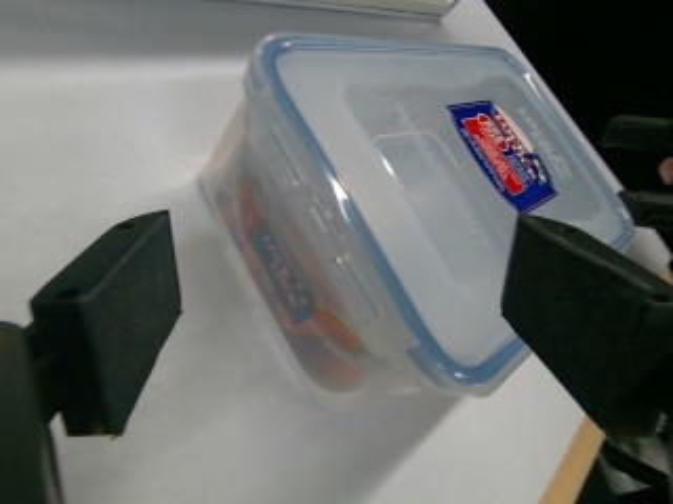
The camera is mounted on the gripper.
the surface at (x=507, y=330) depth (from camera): 5.6 in
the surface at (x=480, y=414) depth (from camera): 8.6 in
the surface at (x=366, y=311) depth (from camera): 5.0 in
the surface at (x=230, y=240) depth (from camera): 7.1 in
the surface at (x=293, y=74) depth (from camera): 5.4 in
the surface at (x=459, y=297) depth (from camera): 5.4 in
